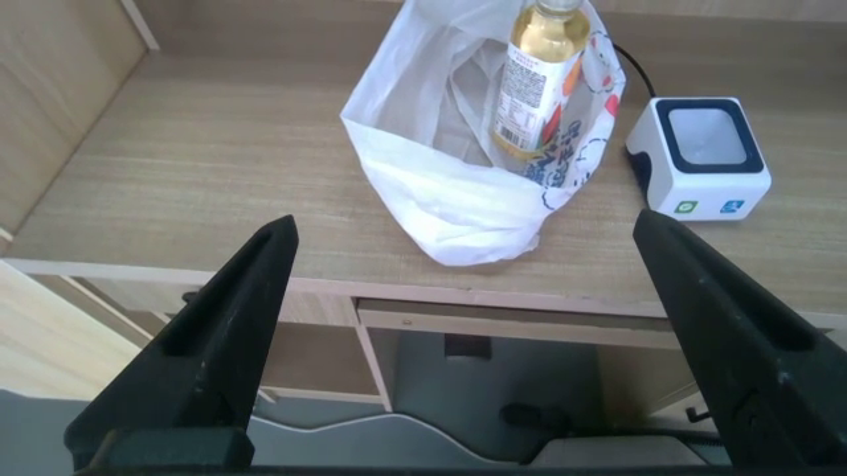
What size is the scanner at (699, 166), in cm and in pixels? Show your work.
Physical size ≈ 12.3 cm
Edge pixels: (699, 98), (699, 220)
Size in pixels = 220 - 98 = 122 px
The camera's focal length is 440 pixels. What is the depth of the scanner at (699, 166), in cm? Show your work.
Distance from the camera = focal length * physical size / size in pixels = 440 * 12.3 / 122 = 44.4 cm
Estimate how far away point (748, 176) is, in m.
0.399
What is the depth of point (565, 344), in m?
1.106
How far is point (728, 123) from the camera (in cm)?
42.7
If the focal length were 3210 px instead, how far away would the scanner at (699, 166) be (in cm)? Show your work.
Distance from the camera = focal length * physical size / size in pixels = 3210 * 12.3 / 122 = 323.6 cm
